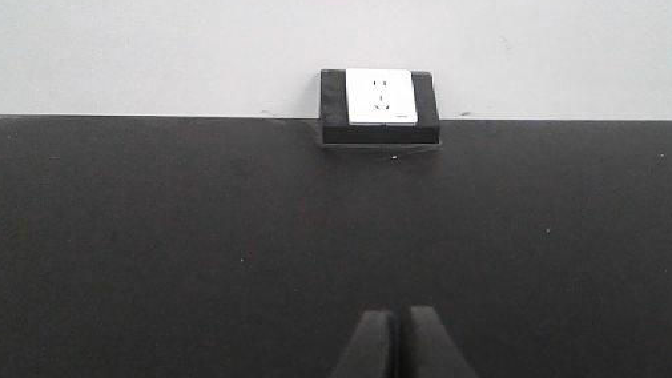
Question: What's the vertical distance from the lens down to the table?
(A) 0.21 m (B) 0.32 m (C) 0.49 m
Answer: B

